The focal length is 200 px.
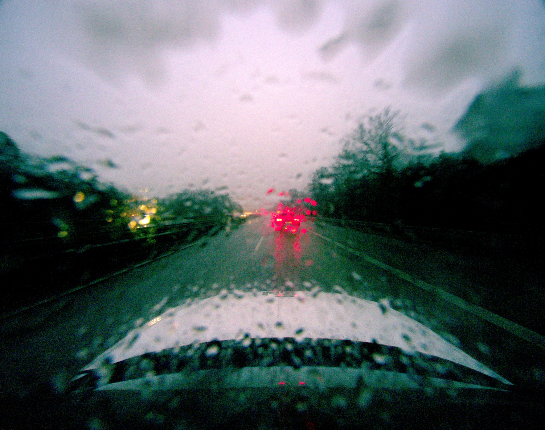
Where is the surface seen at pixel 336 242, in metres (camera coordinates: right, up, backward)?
(3.08, -1.45, -10.45)

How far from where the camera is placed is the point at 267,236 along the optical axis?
1375cm

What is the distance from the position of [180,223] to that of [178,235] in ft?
5.78

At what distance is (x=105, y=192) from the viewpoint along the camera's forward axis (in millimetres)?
45905

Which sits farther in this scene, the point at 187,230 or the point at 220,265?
the point at 187,230

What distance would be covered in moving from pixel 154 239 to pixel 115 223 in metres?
2.18

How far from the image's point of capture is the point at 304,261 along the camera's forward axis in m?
6.29

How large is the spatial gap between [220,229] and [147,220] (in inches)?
382

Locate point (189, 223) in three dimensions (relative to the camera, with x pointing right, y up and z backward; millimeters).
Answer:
(-6402, -733, -14968)

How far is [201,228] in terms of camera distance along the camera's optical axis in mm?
18182

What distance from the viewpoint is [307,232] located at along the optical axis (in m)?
13.8

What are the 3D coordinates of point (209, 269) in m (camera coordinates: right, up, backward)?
(-1.88, -1.55, -5.74)

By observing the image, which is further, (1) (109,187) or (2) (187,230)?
(1) (109,187)

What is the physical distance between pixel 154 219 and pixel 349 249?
973 centimetres

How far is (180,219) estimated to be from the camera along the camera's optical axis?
14.0 metres

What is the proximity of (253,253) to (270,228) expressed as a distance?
584cm

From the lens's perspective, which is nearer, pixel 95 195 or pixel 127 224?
pixel 127 224

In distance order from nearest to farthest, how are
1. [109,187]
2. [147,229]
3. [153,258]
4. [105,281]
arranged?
[105,281]
[153,258]
[147,229]
[109,187]

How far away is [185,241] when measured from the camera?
460 inches

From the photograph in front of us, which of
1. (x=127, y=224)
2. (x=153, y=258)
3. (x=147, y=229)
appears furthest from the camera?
(x=147, y=229)

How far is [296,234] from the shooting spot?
45.0 feet

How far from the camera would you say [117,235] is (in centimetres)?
785

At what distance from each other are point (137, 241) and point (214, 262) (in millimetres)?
6107
